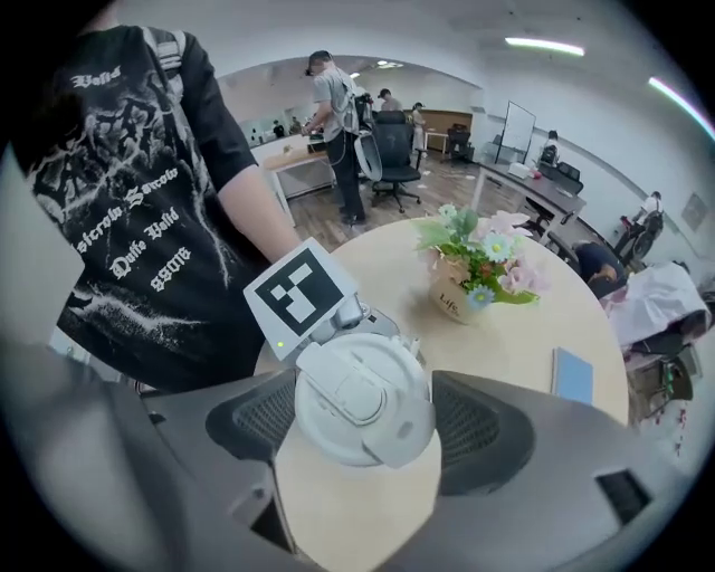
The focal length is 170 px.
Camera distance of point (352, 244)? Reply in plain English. I'd estimate 47.9 centimeters.
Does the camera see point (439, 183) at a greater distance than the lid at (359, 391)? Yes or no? yes
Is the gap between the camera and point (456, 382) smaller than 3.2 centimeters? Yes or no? no
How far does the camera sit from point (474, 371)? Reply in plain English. I'd estimate 24.8 centimeters.
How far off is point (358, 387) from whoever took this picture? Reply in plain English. It's 9.0 centimeters away.
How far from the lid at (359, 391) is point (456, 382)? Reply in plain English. Approximately 5.2 centimeters.
